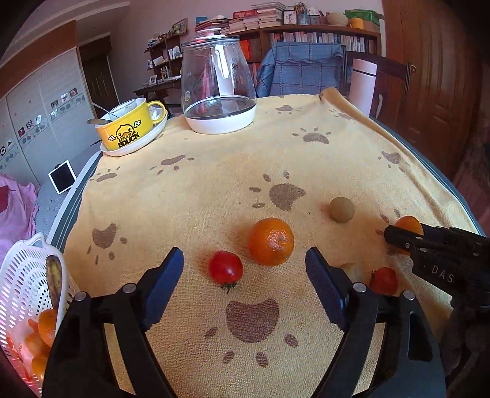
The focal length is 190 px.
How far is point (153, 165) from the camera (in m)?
0.282
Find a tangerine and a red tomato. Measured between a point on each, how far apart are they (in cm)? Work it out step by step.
Tangerine: at (271, 241), depth: about 14.2 cm
Red tomato: at (226, 266), depth: about 13.7 cm
Difference in the image plane: about 4.0 cm
Depth difference = 14.2 - 13.7 = 0.5 cm
Total distance = sqrt(difference in the image plane^2 + depth difference^2) = sqrt(4.0^2 + 0.5^2) = 4.0 cm
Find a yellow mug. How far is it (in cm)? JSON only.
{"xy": [127, 129], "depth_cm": 31.0}
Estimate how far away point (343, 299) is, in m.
0.063
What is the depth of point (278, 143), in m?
0.294
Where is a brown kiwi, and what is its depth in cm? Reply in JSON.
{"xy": [342, 209], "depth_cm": 17.2}
